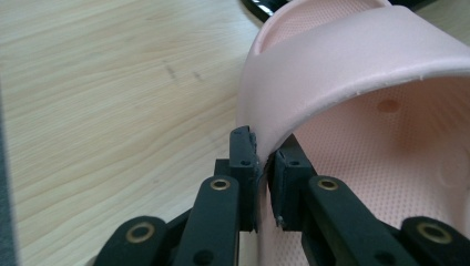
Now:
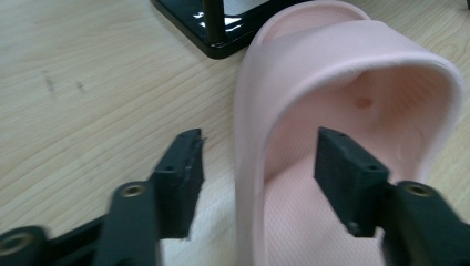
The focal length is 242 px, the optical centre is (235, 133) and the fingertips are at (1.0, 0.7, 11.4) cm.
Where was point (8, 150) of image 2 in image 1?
[149, 123]
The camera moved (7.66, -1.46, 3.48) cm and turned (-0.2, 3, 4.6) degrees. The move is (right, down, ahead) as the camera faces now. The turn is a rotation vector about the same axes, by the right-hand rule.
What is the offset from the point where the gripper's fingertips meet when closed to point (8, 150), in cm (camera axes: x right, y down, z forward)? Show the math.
Match in image 1: (149, 123)
Lens distortion: small
Without the rotation = (149, 123) rotated by (0.2, -3, -4.6) degrees = (134, 130)
Shift in x = 134 - 8 = 126 px
Pixels from centre = 134 - 235 = -101 px
Depth = (focal length × move right - pixels from centre × move ahead) / shift = (242 × 7.66 - (-101) × 3.48) / 126 = (1853.72 - (-351.48)) / 126 = 2205.2 / 126 = 17.5 cm
Right of the camera ≈ -16.6 cm
Down from the camera ≈ 1.2 cm
From the fingertips = (right, down, depth) - fingertips = (-16.6, 1.2, 17.5) - (1.0, 0.7, 11.4) = (-17.6, 0.5, 6.1) cm
Would the fingertips close on that exact spot? no
